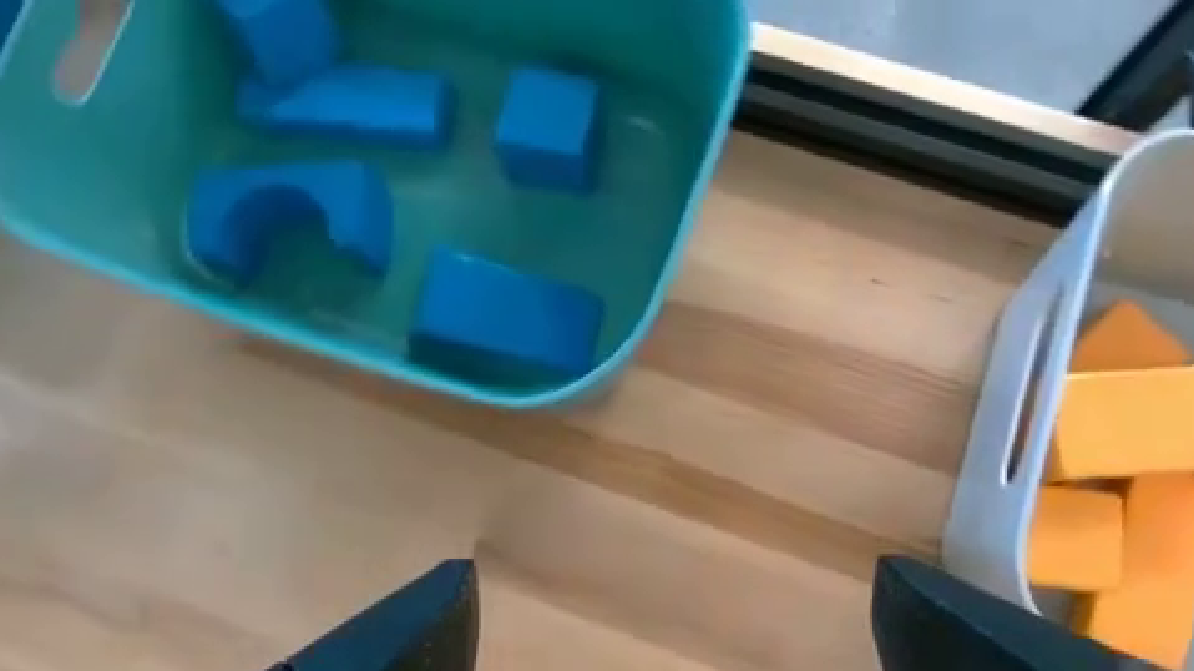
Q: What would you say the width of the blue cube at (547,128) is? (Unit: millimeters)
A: The blue cube at (547,128): about 34 millimeters.
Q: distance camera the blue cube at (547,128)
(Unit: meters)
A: I'd estimate 0.270 meters.
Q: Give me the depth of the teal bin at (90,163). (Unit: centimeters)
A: The teal bin at (90,163) sits about 26.4 centimeters away.
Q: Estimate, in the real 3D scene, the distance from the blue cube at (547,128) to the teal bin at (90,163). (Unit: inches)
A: That's roughly 5.9 inches.
